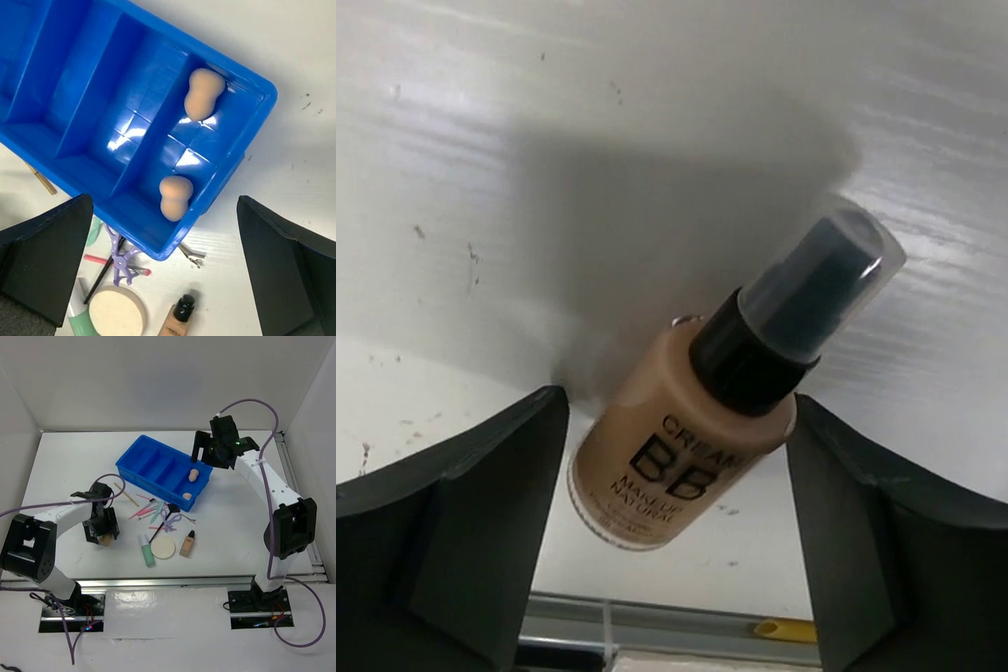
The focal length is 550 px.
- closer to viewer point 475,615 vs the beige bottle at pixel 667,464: Point 475,615.
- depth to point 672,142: 10.5 centimetres.
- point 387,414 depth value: 16.0 centimetres.
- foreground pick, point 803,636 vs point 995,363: Point 995,363.
